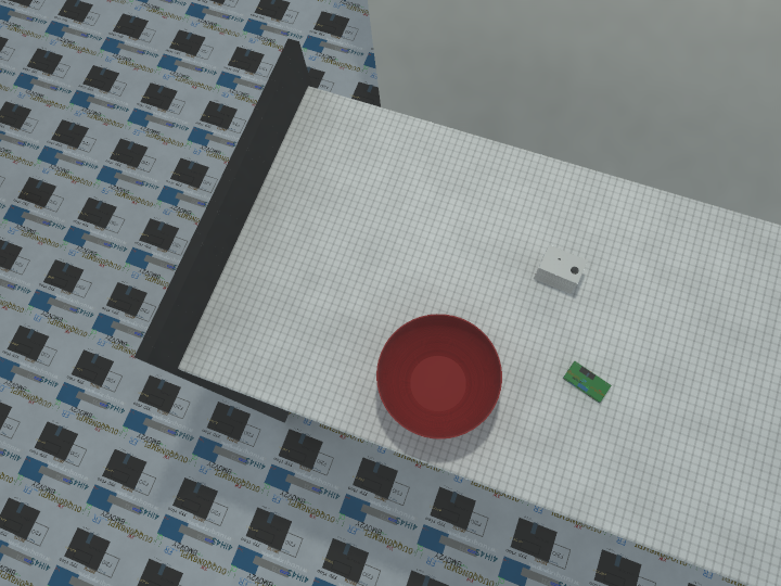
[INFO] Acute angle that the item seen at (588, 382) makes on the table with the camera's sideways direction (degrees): 36
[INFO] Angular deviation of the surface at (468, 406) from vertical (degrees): 45
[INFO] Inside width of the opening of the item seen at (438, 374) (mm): 171
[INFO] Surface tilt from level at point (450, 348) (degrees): 43
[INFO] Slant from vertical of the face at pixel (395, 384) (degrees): 40
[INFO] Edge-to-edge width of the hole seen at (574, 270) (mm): 12
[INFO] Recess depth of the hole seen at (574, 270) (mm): 24
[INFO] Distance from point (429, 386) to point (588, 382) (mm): 238
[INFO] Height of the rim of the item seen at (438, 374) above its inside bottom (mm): 79
